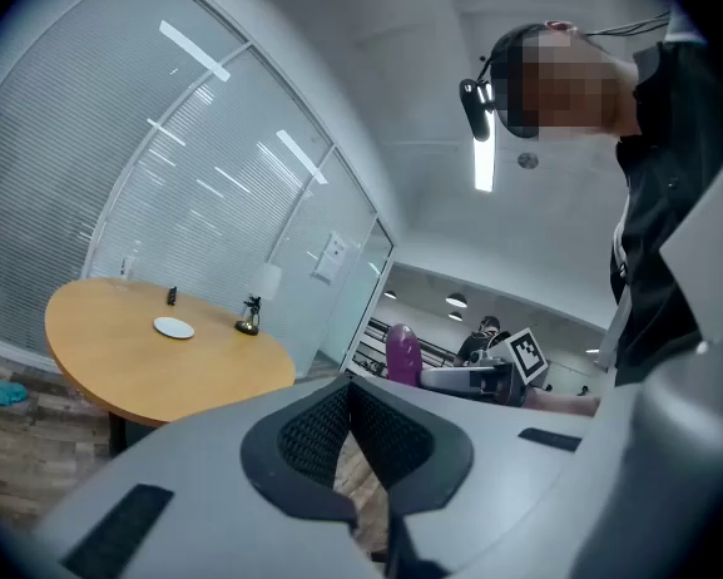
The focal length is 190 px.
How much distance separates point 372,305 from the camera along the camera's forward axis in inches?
121.02

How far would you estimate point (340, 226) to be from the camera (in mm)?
1919

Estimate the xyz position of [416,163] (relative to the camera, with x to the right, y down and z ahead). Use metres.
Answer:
(0.761, -1.671, 2.202)

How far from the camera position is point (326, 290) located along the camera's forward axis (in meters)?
2.052

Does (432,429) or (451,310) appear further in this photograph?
(451,310)

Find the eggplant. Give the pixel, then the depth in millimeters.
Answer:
(404,352), 229 millimeters

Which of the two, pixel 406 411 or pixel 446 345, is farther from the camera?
pixel 446 345

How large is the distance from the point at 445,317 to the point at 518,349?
4.422 metres

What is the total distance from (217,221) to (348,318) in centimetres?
210.1

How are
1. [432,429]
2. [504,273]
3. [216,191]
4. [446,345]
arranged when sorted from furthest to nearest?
[446,345] > [504,273] > [216,191] > [432,429]

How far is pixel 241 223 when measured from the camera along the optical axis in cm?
109.9

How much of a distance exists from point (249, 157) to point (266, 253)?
711 mm

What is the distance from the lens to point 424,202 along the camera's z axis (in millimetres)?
2863

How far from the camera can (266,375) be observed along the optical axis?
1.943 feet

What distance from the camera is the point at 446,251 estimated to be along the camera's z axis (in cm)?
285.6

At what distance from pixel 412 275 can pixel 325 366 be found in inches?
103.94

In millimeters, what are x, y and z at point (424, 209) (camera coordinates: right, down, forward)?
(1079, -1342, 3005)

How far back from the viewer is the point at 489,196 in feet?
7.090
